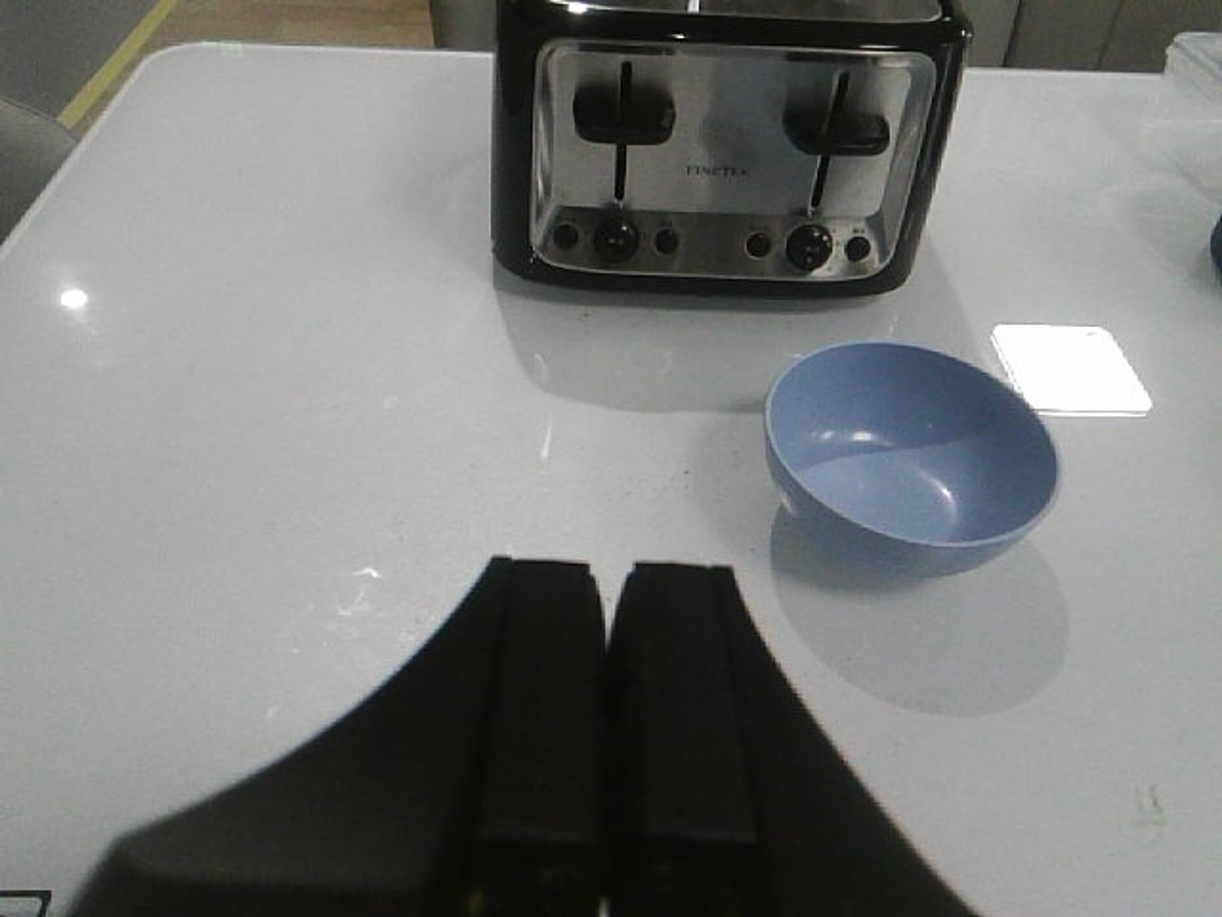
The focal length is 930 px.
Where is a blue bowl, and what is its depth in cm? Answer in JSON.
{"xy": [913, 467], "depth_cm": 49.2}
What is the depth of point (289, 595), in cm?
42.9
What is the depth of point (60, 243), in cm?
61.7
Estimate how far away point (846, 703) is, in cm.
40.3
